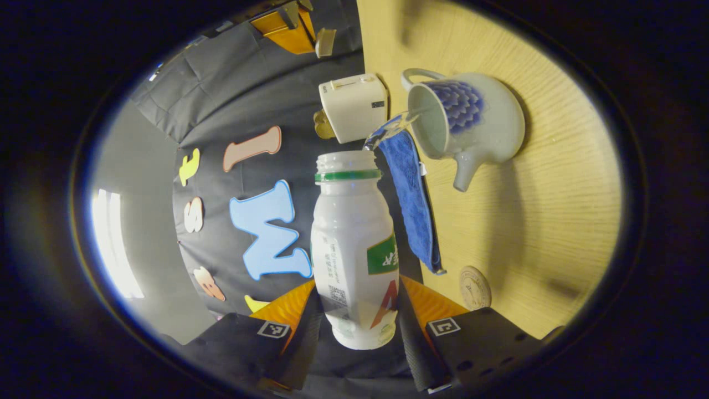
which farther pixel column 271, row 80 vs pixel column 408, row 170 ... Pixel column 271, row 80.
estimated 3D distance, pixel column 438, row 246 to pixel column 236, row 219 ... 0.737 metres.
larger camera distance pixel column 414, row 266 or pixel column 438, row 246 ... Pixel column 414, row 266.
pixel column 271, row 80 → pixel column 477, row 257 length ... 1.139 metres.
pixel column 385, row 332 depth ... 0.111 metres.
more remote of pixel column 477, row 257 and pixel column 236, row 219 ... Pixel column 236, row 219.
